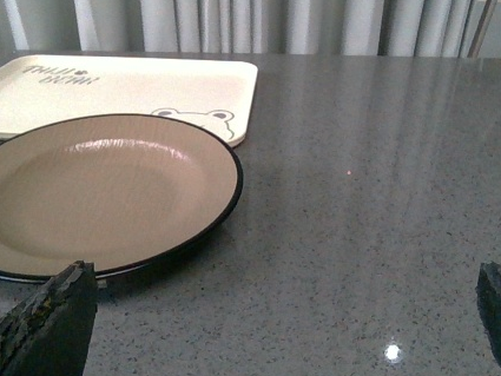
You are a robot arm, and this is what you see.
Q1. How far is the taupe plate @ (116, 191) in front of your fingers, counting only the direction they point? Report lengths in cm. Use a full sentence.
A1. Depth-wise, along the approach, the taupe plate @ (116, 191) lies in front of the fingers by 25.3 cm.

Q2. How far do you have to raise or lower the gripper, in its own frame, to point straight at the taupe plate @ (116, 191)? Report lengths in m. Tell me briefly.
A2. It's 0.140 m down in the gripper's frame.

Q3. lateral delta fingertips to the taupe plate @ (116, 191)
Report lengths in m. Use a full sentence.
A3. I need to move sideways to line up with the taupe plate @ (116, 191), and the move is 0.111 m left.

